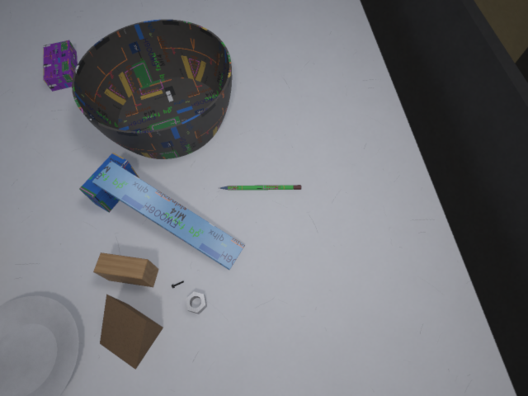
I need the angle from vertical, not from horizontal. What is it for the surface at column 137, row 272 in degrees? 90 deg.
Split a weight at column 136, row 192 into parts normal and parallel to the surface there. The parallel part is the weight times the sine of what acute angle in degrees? 13 deg.
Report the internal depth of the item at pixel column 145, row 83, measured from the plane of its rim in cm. 11 cm.
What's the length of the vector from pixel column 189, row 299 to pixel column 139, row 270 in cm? 8 cm.
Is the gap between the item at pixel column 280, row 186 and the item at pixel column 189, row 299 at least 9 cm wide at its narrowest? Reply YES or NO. YES.
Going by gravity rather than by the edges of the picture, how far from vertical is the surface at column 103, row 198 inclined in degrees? 0 deg.
